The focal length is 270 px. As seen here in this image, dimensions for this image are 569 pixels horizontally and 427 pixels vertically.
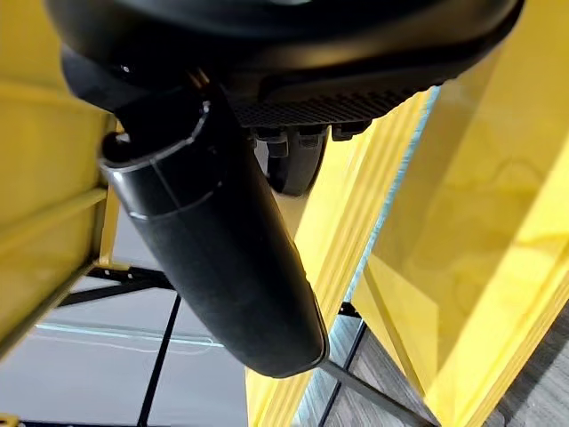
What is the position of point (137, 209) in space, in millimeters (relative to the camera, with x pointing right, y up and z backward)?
(-34, 2, -63)

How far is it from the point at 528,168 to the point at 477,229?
136 mm

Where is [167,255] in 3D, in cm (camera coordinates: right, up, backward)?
(-3.0, -0.9, -7.0)

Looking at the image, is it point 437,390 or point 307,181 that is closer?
point 307,181

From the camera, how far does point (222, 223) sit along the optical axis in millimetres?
66

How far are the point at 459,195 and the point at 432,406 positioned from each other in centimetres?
44.5

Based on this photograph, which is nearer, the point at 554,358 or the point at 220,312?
the point at 220,312

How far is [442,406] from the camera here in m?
0.525

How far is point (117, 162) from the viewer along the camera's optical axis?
6.2 cm

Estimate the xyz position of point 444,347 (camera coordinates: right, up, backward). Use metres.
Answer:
(0.327, -0.261, -0.552)

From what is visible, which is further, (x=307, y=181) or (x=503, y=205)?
(x=503, y=205)

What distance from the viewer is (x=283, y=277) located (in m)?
0.081

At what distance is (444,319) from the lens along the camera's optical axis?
22.27 inches

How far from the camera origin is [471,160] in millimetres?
590

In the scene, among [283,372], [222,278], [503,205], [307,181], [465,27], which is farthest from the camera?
[503,205]

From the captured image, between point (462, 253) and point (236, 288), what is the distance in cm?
62.0

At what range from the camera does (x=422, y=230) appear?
67.4cm

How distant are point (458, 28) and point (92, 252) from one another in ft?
2.420

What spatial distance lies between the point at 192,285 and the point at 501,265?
0.587 metres

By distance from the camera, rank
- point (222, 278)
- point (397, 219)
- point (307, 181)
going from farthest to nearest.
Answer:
point (397, 219) → point (307, 181) → point (222, 278)

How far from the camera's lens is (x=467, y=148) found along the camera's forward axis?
1.999ft

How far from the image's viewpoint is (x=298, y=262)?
8.8 cm

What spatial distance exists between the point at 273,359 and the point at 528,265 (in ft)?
1.778
